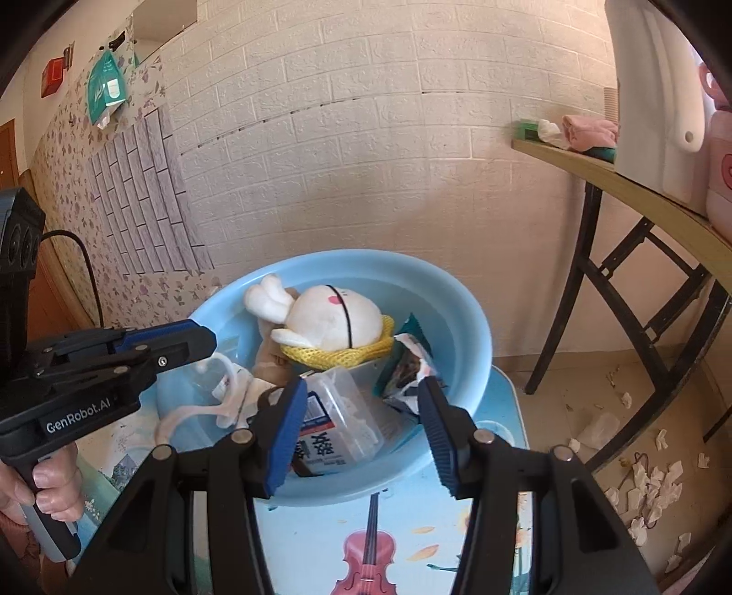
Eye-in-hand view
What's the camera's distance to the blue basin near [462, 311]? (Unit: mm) I'd say 200 mm.
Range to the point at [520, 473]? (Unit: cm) That's 6.0 cm.
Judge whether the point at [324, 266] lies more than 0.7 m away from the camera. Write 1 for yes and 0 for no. 0
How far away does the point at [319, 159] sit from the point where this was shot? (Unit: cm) I'd estimate 58.8 cm.
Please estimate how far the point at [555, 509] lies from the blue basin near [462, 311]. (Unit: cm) That's roughly 16.6 cm.
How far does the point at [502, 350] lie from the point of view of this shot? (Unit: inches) Depth: 32.8 in.
